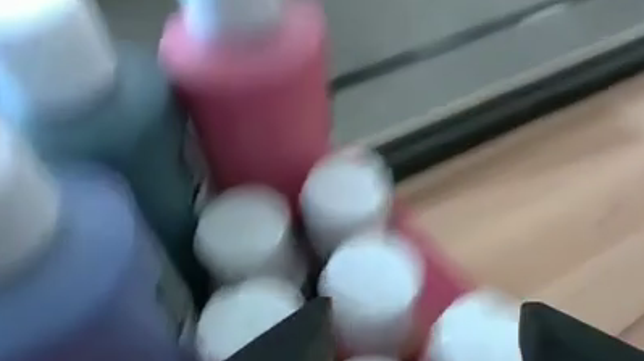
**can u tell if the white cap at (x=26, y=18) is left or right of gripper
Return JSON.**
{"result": "left"}

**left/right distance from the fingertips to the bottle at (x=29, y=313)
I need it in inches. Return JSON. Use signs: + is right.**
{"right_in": -3.0}

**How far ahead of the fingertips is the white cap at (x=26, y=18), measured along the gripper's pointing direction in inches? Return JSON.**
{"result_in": 0.9}

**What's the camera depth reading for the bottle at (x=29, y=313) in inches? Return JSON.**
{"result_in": 3.8}

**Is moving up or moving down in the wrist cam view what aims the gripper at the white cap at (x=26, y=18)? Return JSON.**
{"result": "up"}

